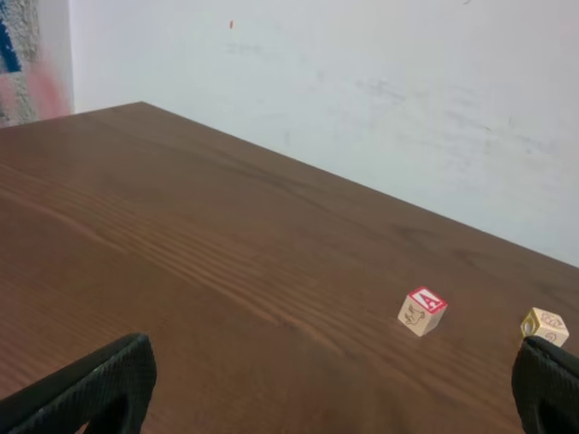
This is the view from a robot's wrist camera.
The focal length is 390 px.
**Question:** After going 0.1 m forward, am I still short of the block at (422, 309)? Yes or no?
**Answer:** Yes.

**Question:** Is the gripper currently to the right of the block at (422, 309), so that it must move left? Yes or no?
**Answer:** No.

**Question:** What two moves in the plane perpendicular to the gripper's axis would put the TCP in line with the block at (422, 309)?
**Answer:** 0.085 m to the right, then 0.164 m down.

